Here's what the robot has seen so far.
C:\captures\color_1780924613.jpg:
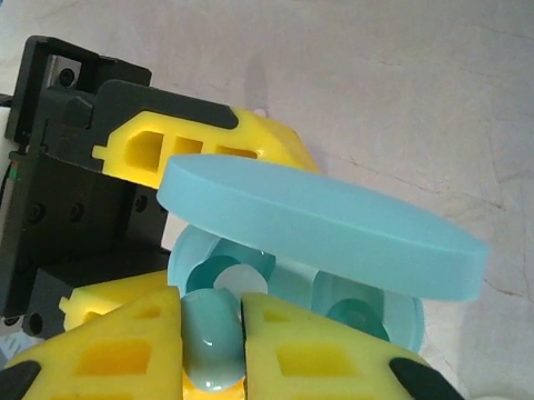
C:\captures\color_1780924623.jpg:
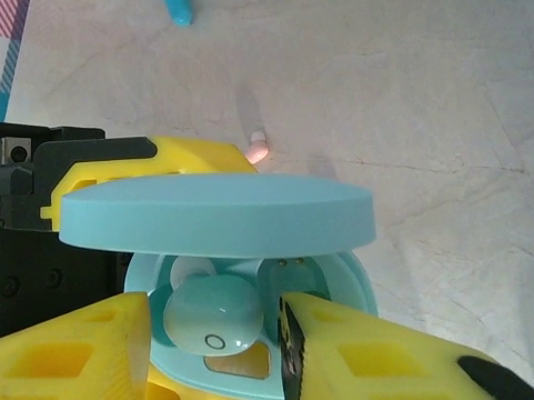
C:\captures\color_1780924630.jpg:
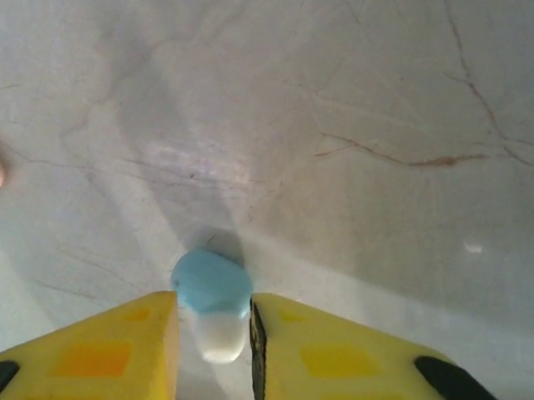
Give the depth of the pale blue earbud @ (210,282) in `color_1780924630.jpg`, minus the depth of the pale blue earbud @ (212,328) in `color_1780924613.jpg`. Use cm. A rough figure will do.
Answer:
4 cm.
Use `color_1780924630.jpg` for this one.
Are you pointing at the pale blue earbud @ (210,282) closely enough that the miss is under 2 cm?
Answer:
Yep.
